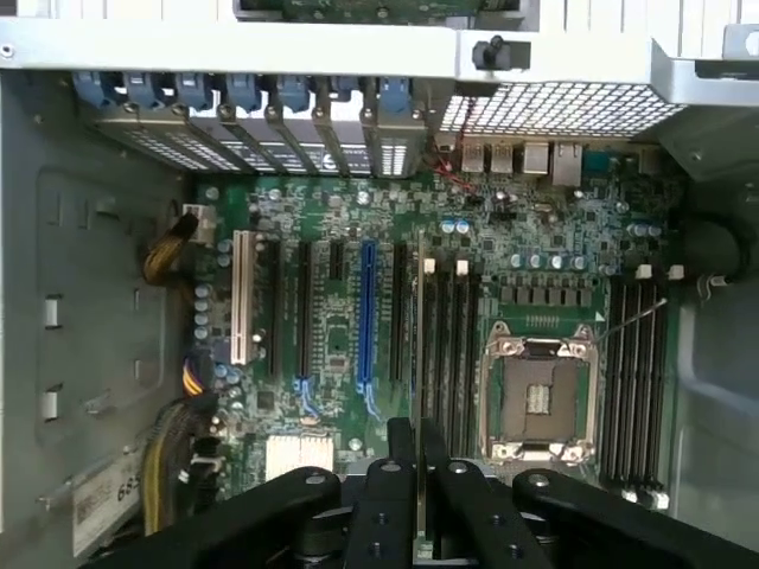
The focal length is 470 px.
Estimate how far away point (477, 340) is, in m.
0.310
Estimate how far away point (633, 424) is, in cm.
30.9
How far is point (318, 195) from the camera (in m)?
0.310
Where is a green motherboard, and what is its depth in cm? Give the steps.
Location: (525, 255)
Edge pixels: (195, 335), (646, 307)
Span in pixels = √((646 - 195)² + (335 - 307)²) = 452 px
Real span ≈ 29.7 cm
Distance from the camera = focal length × real span / span in pixels = 470 × 29.7 / 452 = 30.9 cm
